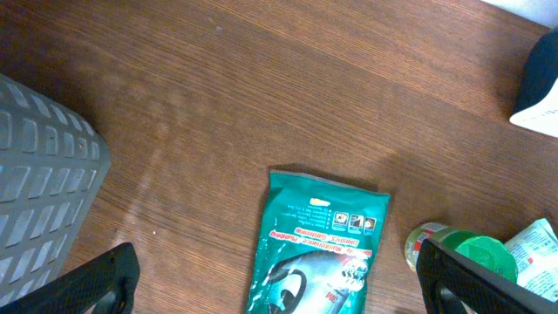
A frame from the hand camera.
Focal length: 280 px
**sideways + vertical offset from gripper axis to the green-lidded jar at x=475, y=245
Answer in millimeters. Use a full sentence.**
The in-plane displacement from the gripper axis to the green-lidded jar at x=475, y=245 amounts to 181 millimetres right and 115 millimetres down.

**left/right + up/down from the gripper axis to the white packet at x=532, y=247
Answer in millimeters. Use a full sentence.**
Aligning the claw with the white packet at x=532, y=247 in the tool frame takes 286 millimetres right and 159 millimetres down.

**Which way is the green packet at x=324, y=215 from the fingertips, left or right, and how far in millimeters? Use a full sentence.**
The horizontal offset in the image from the tool tip to the green packet at x=324, y=215 is 50 millimetres right.

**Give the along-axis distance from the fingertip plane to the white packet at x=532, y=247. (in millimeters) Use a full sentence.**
In the gripper's forward direction, the gap from the tips to the white packet at x=532, y=247 measures 170 millimetres.

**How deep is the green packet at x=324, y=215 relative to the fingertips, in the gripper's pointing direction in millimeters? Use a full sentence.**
Along the tool axis, the green packet at x=324, y=215 sits beyond the tool tip by 183 millimetres.

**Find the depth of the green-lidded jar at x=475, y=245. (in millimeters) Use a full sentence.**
The green-lidded jar at x=475, y=245 sits 259 millimetres from the camera.

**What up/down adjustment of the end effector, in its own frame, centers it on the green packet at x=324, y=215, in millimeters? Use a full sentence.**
The up/down move of the end effector in its own frame that lines it up with the green packet at x=324, y=215 is 123 millimetres down.

